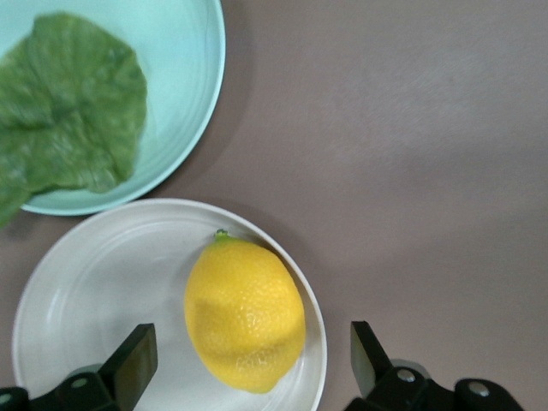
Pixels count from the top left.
I'd like the distance from the camera to the spot at pixel (x=371, y=264).
~22.6 cm.
What's the depth of the spot at pixel (x=466, y=106) in this frame?
~21.8 cm.
How far does the camera sit from the spot at pixel (x=168, y=397)?
~22.9 cm.
distance the spot at pixel (x=466, y=106) and the spot at pixel (x=50, y=371)
~32.5 cm.
Give me the direct distance from the spot at pixel (x=434, y=152) to the spot at pixel (x=371, y=264).
~8.6 cm.
How far is the spot at pixel (x=384, y=179) from where the picture was taken?
~22.2 cm.
What's the as-the-crow-flies distance from the spot at pixel (x=384, y=179) to the spot at pixel (x=228, y=188)?
~10.5 cm.
